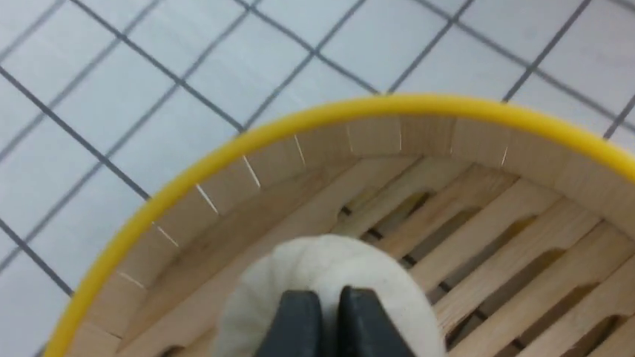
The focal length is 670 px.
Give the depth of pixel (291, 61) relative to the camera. The camera is 313 mm from pixel (291, 61).
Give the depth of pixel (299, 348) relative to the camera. The camera is 93 mm from pixel (299, 348).
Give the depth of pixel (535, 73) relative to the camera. The camera is 294 mm from pixel (535, 73).
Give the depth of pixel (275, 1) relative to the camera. The camera is 326 mm from pixel (275, 1).
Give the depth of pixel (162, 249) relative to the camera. The camera is 230 mm from pixel (162, 249).
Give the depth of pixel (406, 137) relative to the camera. The camera is 226 mm from pixel (406, 137).
